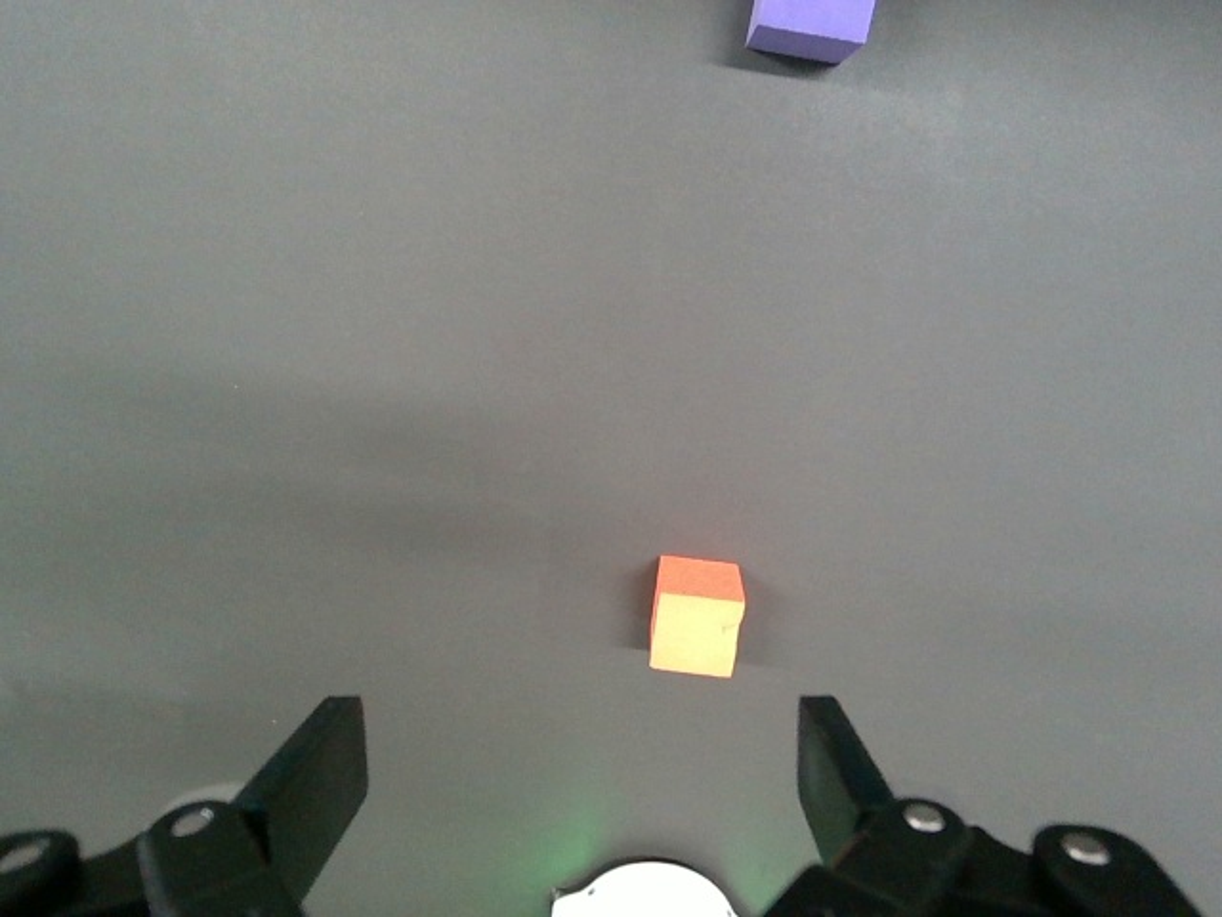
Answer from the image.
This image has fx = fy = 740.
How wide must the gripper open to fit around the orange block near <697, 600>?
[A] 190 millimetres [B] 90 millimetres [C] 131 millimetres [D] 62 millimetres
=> D
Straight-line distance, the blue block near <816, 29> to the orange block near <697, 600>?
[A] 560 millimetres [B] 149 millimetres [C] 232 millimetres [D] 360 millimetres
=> D
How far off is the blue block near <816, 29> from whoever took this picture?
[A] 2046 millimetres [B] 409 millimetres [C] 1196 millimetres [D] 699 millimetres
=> B
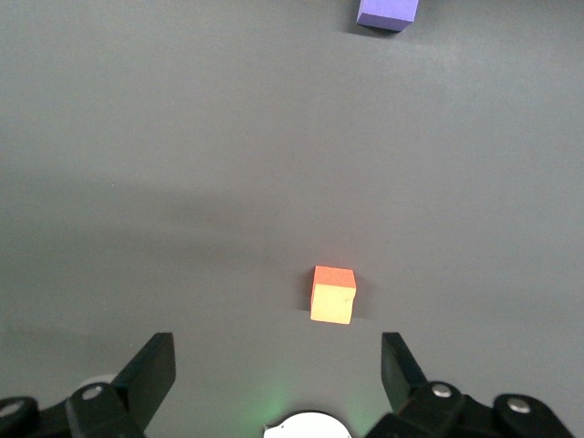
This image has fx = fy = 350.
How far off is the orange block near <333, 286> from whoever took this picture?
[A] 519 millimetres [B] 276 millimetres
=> A
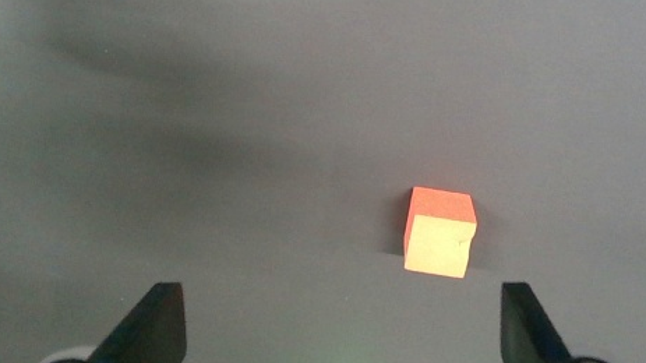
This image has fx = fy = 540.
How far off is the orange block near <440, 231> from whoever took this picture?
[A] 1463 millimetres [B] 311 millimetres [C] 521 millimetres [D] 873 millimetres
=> C
